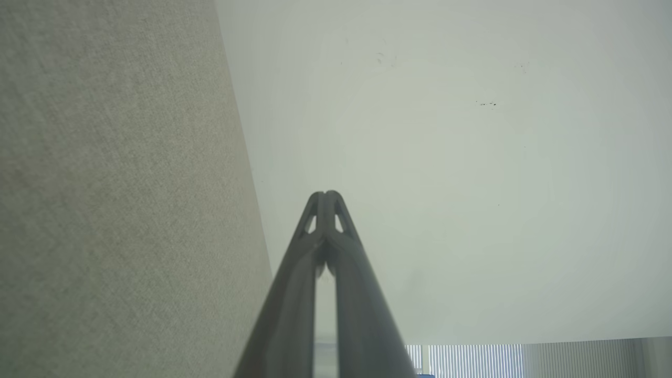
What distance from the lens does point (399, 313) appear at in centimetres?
103.9

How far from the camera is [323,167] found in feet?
2.166

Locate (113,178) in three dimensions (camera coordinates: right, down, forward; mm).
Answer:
(-130, -2, 148)

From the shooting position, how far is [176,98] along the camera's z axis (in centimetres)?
19.9

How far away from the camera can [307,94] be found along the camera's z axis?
1.825 feet

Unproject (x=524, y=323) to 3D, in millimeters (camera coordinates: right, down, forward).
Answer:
(676, 505, 885)

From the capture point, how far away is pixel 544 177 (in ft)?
2.059

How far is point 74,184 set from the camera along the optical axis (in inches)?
4.95

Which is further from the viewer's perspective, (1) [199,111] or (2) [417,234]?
(2) [417,234]

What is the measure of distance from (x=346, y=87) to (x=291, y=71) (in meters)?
0.119

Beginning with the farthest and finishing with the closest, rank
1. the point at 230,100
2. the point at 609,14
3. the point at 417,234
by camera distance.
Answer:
the point at 417,234 → the point at 609,14 → the point at 230,100

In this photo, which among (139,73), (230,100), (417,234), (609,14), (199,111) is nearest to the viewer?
(139,73)

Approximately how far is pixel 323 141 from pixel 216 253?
40.6cm

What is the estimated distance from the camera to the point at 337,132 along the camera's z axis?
0.604 meters

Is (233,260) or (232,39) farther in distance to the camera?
(232,39)

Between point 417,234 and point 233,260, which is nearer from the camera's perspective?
point 233,260

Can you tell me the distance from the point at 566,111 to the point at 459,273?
57.7 cm

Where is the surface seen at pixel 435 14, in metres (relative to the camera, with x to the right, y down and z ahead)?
(0.186, -0.308, 0.465)

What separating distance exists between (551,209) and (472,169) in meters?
0.252

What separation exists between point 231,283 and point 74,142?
0.223m

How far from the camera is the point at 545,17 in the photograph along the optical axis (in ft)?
1.487

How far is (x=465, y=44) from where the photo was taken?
1.607 ft

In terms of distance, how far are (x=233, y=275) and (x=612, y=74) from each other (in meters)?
0.791
